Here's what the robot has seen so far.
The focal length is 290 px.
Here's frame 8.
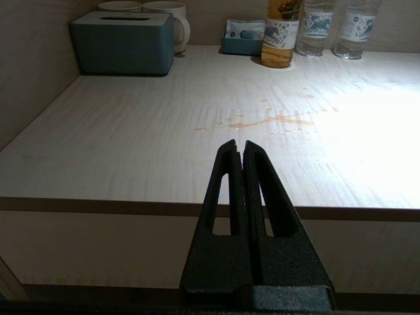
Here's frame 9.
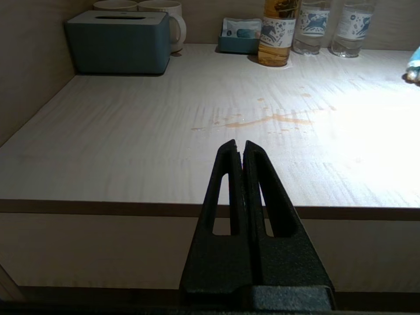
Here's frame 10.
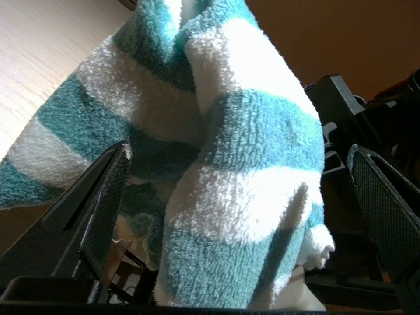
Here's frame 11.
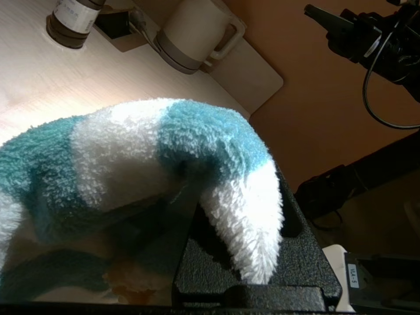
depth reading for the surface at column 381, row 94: 74.7 centimeters
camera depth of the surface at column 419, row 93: 43.8 centimeters
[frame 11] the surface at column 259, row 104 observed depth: 88.4 centimeters
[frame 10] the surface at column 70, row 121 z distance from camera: 13.6 centimeters
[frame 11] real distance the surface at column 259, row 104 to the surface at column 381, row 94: 33.2 centimeters
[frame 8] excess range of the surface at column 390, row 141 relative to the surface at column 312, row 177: 5.7 centimeters
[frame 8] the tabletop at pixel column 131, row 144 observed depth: 34.0 centimeters
